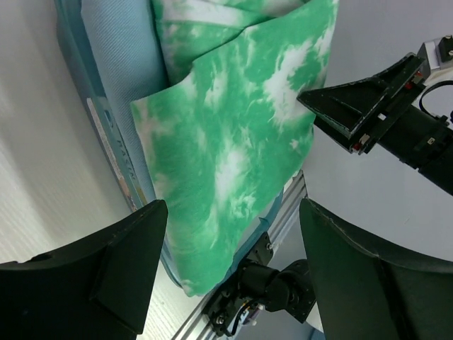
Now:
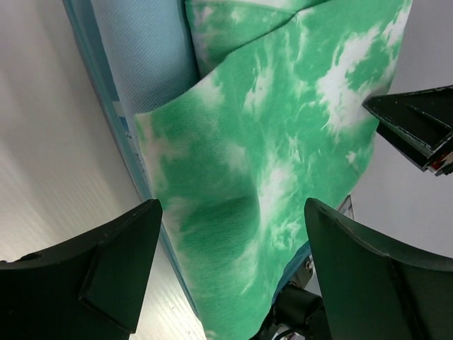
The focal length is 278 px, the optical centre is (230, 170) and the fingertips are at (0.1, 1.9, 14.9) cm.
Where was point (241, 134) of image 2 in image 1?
[203, 123]
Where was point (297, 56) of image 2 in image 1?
[246, 62]
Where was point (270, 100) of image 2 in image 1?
[225, 97]
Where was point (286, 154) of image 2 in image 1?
[239, 141]
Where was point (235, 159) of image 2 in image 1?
[201, 140]
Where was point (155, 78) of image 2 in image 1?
[135, 78]
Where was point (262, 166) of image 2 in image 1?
[221, 149]
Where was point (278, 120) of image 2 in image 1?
[232, 113]
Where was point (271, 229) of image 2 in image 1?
[231, 201]
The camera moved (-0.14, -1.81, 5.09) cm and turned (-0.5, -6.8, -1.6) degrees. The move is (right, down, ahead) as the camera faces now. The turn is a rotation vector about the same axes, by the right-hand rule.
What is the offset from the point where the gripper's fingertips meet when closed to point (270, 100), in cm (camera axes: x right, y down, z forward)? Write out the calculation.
Same point in image 1: (225, 97)
Lens distortion: small
With the camera's turn undone = (225, 97) rotated by (0.5, 6.8, 1.6) degrees = (260, 94)
Shift in x = 260 − 270 = -10 px
Pixels from centre = 260 − 230 = 30 px
Depth = (focal length × move right − pixels from centre × move ahead) / shift = (278 × (-0.14) − 30 × 5.09) / (-10) = (-38.92 − 152.7) / (-10) = -191.62 / (-10) = 19.2 cm
Right of the camera = (x − centre x) × depth / focal length = (270 − 230) × 19.2 / 278 = 2.8 cm
Down from the camera = (y − centre y) × depth / focal length = (100 − 170) × 19.2 / 278 = -4.8 cm
From the fingertips = (right, down, depth) − fingertips = (2.8, -4.8, 19.2) − (0.1, 1.9, 14.9) = (2.7, -6.7, 4.3) cm
If I closed now, would that point be between the fingertips? no
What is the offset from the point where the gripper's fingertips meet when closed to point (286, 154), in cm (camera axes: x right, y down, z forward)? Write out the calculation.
Same point in image 1: (239, 141)
Lens distortion: small
With the camera's turn undone = (239, 141) rotated by (0.5, 6.8, 1.6) degrees = (273, 139)
Shift in y = 139 − 154 = -15 px
Pixels from centre = 139 − 170 = -31 px
Depth = (focal length × move down − pixels from centre × move ahead) / shift = (278 × (-1.81) − (-31) × 5.09) / (-15) = (-503.18 − (-157.79)) / (-15) = -345.39 / (-15) = 23.0 cm
Right of the camera = (x − centre x) × depth / focal length = (286 − 230) × 23.0 / 278 = 4.6 cm
Down from the camera = (y − centre y) × depth / focal length = (154 − 170) × 23.0 / 278 = -1.3 cm
From the fingertips = (right, down, depth) − fingertips = (4.6, -1.3, 23.0) − (0.1, 1.9, 14.9) = (4.5, -3.2, 8.1) cm
If I closed now, would that point be between the fingertips? no
